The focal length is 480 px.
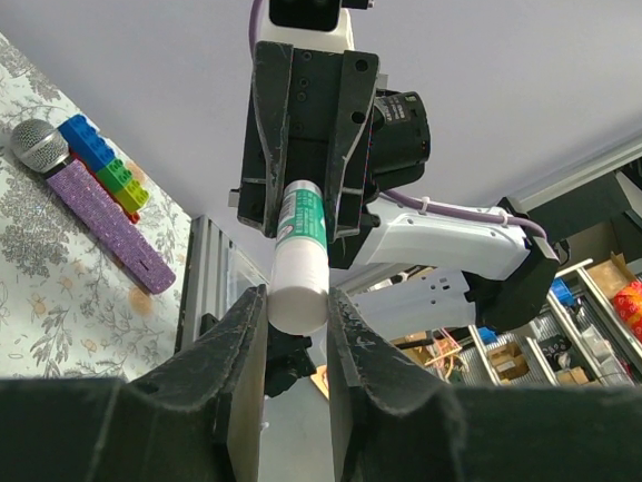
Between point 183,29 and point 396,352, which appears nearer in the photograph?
point 396,352

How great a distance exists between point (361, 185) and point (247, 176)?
0.213 feet

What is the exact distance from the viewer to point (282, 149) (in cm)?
22.9

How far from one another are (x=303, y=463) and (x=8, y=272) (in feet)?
1.651

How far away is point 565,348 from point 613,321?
43.2 centimetres

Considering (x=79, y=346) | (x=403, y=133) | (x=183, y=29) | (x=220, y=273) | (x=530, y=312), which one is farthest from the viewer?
(x=220, y=273)

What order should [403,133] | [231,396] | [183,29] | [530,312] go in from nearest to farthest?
[231,396] → [403,133] → [530,312] → [183,29]

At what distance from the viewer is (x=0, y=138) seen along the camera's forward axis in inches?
19.03

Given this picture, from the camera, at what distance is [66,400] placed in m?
0.033

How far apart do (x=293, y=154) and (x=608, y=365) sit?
14.157 ft

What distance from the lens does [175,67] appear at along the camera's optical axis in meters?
0.656

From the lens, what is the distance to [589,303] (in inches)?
165.48

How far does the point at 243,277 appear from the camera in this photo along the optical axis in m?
0.842

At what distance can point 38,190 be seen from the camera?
1.633 feet

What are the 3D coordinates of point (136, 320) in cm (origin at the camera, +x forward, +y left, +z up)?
(54.3, 21.3, -9.1)

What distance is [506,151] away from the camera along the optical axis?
825mm

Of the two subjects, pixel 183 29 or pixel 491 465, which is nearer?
pixel 491 465

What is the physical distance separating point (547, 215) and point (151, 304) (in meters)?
0.765

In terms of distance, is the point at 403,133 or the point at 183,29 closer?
the point at 403,133

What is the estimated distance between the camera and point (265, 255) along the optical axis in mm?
906

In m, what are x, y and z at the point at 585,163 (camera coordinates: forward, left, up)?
(0.852, -0.464, 0.137)

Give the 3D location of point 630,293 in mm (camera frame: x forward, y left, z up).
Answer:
(3986, -2527, -427)

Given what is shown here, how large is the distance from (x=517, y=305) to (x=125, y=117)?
0.583 m
